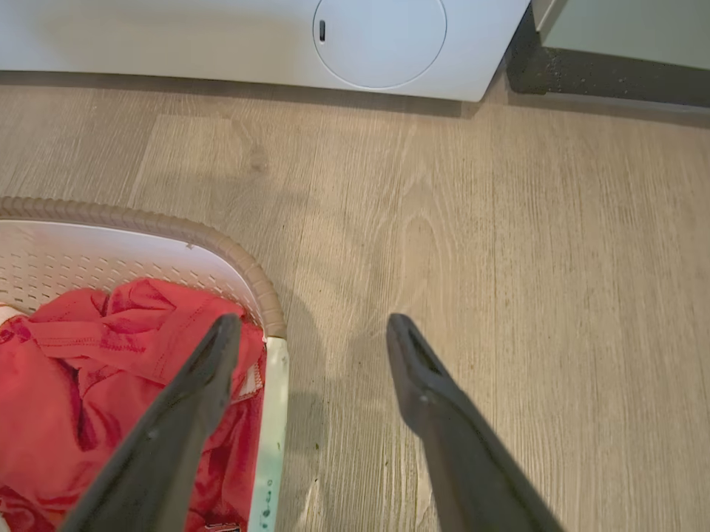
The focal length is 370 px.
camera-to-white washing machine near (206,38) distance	31.3 cm.
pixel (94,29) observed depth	30.6 cm.
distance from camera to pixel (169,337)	22.6 cm.
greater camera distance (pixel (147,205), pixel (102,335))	Pixel (147,205).
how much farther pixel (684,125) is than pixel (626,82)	7.3 cm.
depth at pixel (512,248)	37.0 cm.
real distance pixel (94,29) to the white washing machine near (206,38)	11.1 cm.
